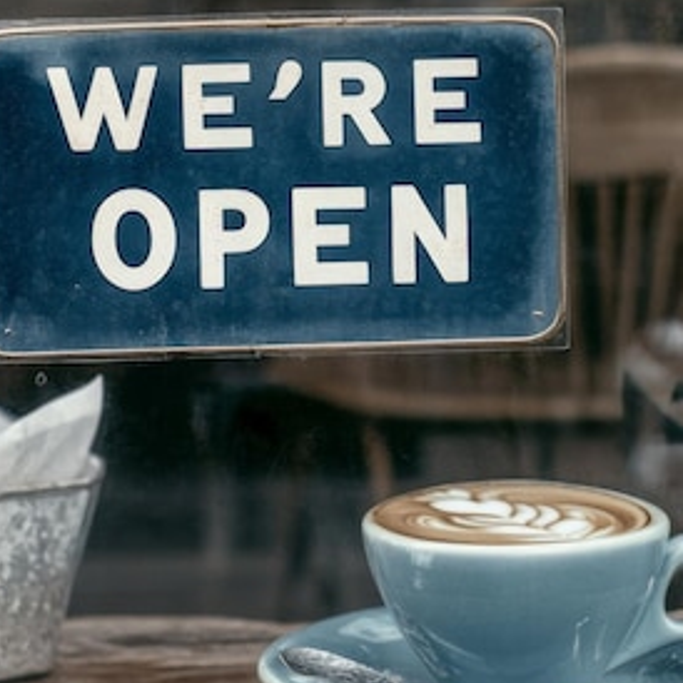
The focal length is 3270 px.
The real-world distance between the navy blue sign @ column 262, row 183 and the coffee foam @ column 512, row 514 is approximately 137 mm.
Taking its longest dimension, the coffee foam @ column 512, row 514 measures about 89 mm.
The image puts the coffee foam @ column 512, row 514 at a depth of 1062 mm.
